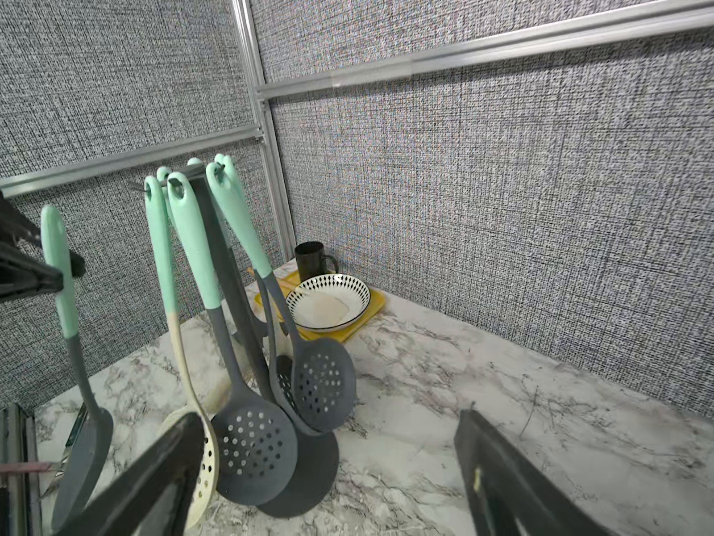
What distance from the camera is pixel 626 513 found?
1.271ft

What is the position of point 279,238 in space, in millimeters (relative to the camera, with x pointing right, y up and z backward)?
(-273, 96, -1017)

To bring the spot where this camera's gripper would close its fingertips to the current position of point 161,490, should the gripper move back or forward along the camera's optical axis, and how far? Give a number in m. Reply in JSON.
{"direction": "back", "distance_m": 0.025}

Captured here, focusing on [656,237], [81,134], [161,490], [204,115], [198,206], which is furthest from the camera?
[204,115]

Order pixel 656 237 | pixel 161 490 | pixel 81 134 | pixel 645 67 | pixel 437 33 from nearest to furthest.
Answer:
1. pixel 161 490
2. pixel 645 67
3. pixel 656 237
4. pixel 437 33
5. pixel 81 134

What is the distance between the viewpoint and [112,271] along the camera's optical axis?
0.663 meters

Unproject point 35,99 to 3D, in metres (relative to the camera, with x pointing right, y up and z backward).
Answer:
(-0.608, 0.296, -0.504)

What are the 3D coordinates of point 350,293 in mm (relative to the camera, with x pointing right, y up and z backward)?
(-20, -59, -771)

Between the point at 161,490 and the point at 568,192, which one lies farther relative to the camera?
the point at 568,192

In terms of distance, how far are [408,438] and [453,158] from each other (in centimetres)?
45.9

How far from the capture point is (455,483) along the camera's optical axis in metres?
0.420

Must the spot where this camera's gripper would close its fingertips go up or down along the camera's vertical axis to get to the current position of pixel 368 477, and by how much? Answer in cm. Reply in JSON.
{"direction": "down", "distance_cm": 22.5}

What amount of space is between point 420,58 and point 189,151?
571 mm

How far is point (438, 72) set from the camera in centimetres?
53.2

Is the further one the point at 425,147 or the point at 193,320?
the point at 193,320

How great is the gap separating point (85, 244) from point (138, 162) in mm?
205

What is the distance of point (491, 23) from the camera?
0.458m

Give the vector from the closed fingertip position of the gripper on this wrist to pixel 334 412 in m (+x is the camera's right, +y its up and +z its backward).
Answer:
(-0.022, -0.121, -0.285)

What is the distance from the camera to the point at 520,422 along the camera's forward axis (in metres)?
0.485

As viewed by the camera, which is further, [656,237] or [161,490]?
[656,237]

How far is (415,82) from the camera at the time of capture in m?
0.564

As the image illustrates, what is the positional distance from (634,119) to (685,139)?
5.4 cm

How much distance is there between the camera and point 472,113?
1.722 ft

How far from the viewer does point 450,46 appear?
482 millimetres

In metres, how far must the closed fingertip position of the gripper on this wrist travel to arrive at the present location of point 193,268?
0.202

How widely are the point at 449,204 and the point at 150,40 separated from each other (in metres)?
0.732

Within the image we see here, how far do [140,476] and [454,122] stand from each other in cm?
60.6
